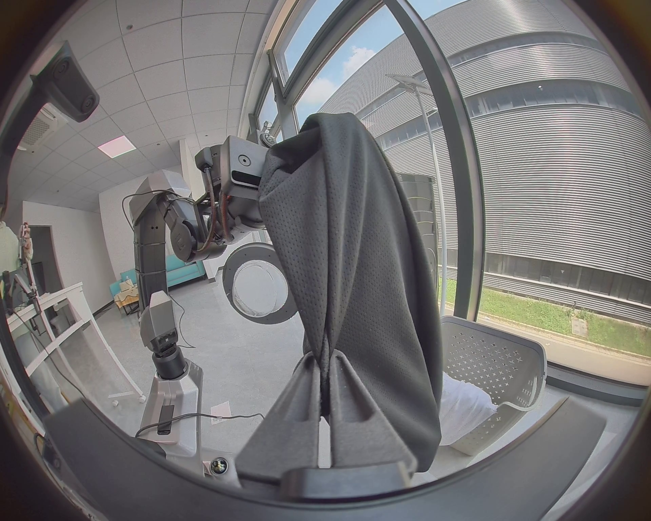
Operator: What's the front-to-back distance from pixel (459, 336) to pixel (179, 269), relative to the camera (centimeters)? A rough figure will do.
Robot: I'd say 316 cm.
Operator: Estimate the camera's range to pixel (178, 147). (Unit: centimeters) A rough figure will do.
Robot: Somewhere near 268 cm.
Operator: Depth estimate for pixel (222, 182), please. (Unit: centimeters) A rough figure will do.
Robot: 11 cm.
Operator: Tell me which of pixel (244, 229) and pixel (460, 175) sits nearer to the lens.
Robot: That would be pixel (244, 229).
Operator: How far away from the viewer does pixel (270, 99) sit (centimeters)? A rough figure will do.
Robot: I'd say 195 cm.
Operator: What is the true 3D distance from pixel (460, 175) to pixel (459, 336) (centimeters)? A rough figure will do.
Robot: Estimated: 52 cm.
